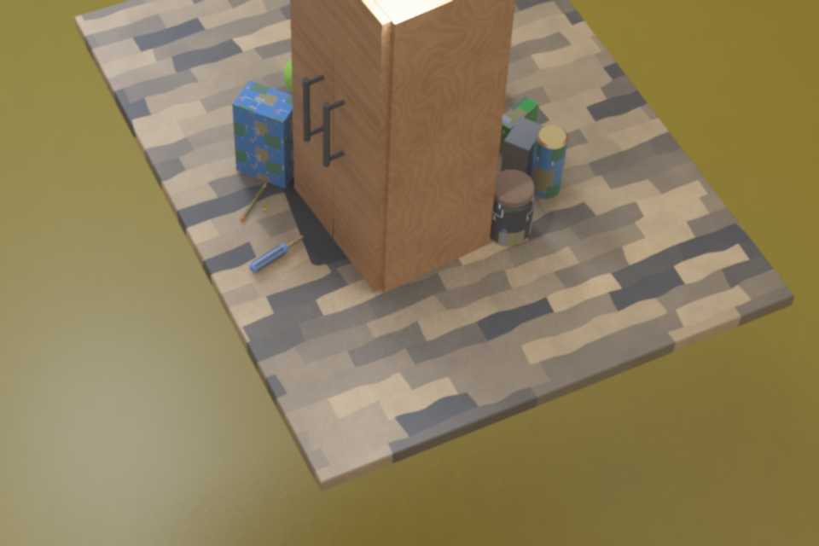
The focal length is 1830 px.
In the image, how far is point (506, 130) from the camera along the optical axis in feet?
10.21

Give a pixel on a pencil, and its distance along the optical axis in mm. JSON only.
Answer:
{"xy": [252, 203], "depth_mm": 3068}

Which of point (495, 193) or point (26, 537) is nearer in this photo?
point (495, 193)

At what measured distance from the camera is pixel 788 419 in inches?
153.81

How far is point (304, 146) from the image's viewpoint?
296.9cm

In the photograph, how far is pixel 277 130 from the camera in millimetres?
2989

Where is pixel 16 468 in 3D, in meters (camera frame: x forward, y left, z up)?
(3.765, 0.807, -0.402)

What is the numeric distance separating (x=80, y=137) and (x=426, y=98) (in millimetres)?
1858

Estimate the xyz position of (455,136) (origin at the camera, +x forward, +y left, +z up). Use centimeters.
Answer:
(276.3, -6.9, 20.6)

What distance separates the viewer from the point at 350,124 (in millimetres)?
2752

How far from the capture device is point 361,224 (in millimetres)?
2888

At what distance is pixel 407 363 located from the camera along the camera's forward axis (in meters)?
2.89

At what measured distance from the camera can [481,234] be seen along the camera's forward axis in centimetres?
300.6

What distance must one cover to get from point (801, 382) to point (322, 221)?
1395mm

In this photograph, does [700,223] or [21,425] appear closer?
[700,223]

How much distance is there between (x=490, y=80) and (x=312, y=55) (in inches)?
10.88

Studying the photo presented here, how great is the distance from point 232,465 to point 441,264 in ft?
3.21
